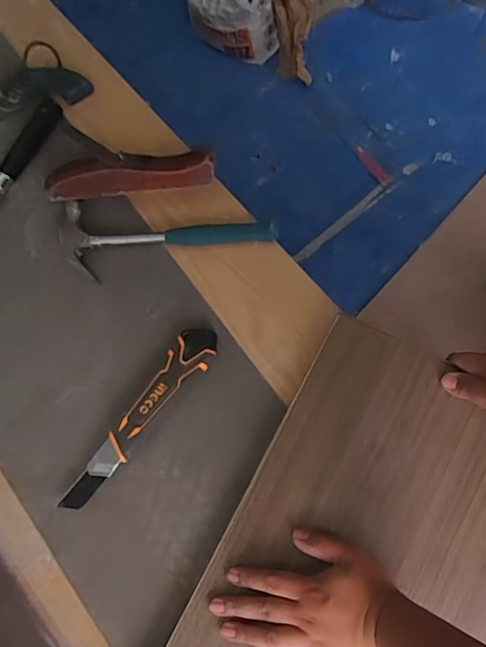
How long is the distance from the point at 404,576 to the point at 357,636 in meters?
0.07

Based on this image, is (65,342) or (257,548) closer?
(257,548)

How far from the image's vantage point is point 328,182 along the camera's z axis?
4.412 feet

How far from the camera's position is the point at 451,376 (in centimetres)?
49.8

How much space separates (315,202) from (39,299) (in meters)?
0.91

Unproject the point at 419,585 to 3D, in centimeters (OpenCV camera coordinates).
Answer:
(17.1, 25.4, 42.8)

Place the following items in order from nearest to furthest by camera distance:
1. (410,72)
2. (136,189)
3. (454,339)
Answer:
(136,189), (454,339), (410,72)

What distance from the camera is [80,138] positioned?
0.61 metres

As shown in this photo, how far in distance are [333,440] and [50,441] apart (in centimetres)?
30.8

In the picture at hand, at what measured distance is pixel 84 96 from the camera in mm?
690

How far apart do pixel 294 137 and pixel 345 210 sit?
0.817ft

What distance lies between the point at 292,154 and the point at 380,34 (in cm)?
41.8

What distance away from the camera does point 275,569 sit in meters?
0.45

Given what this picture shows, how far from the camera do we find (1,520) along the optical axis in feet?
1.73

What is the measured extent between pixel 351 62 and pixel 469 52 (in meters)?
0.33

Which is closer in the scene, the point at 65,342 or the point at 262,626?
the point at 262,626

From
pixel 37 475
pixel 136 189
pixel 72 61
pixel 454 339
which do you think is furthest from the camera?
pixel 454 339

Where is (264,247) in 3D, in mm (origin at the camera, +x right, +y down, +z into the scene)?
(29, -83, 598)

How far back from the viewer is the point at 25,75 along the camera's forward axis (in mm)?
695

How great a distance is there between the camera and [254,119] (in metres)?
1.43

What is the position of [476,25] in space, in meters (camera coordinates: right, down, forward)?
(0.649, -0.797, 1.446)

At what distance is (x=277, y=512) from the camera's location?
47.3 centimetres

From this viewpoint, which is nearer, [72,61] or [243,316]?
[243,316]
